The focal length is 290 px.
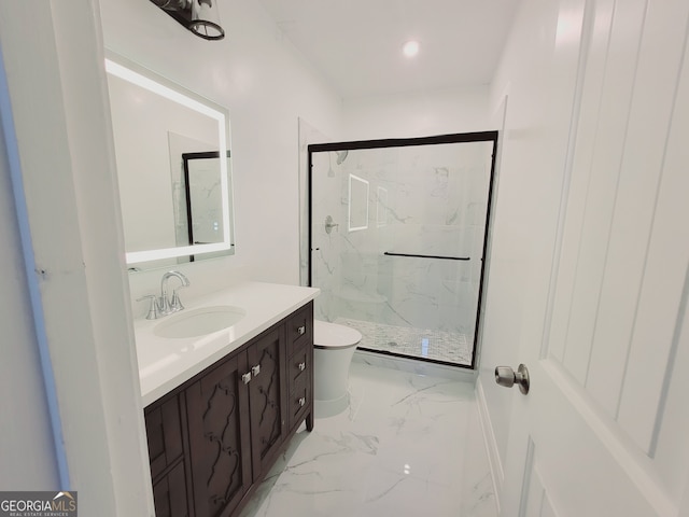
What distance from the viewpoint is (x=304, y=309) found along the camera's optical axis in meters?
1.46

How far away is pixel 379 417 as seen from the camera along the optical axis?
6.07 feet

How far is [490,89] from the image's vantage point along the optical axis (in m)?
2.37

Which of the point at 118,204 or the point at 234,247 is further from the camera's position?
the point at 234,247

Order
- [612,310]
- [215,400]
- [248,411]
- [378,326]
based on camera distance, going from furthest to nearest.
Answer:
[378,326] → [248,411] → [215,400] → [612,310]

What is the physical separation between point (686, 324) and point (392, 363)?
91.2 inches

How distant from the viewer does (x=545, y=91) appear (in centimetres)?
103

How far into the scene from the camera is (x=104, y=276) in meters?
0.32

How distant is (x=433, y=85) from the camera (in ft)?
8.15

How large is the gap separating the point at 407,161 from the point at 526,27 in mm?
1558

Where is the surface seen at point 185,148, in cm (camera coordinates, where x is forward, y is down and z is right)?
(134, -51, -74)

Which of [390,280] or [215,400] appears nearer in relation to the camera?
[215,400]

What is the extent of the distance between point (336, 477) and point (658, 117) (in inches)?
67.1

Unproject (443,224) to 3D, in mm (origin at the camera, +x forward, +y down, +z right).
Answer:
(2883, -341, 991)

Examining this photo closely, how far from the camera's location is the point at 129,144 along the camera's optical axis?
111 cm

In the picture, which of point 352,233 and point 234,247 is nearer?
point 234,247

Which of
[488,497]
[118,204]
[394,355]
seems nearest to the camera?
[118,204]

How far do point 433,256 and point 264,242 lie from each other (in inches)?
71.8

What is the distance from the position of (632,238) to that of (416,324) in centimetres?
278

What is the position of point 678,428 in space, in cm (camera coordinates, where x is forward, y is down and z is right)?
(31, 18, 36)

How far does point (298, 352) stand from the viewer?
4.77 feet

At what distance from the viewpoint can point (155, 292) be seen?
3.96 feet

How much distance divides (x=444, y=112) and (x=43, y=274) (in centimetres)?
289
